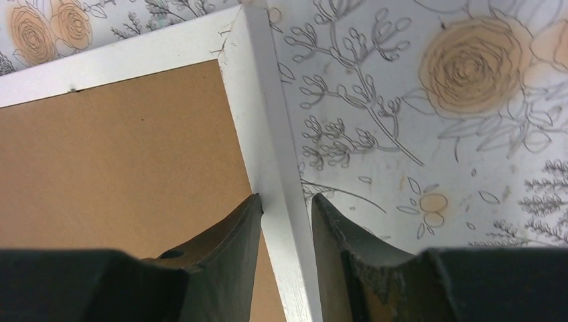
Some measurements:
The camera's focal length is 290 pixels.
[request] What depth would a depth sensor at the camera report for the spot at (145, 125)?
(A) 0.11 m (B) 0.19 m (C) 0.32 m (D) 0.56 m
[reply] (B)
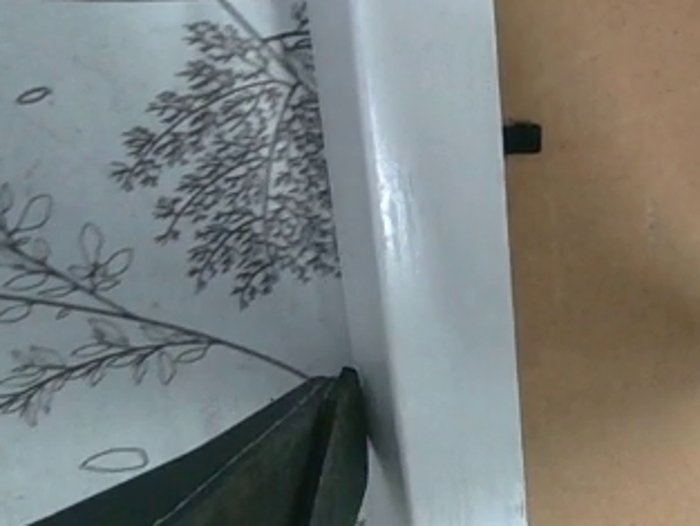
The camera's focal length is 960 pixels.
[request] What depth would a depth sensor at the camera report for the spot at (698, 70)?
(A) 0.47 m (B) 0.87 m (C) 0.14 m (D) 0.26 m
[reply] (C)
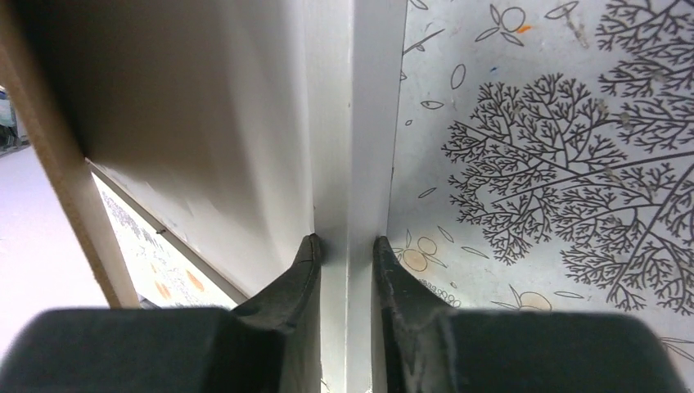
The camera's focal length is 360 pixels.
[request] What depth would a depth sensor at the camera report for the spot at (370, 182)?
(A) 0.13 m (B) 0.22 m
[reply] (A)
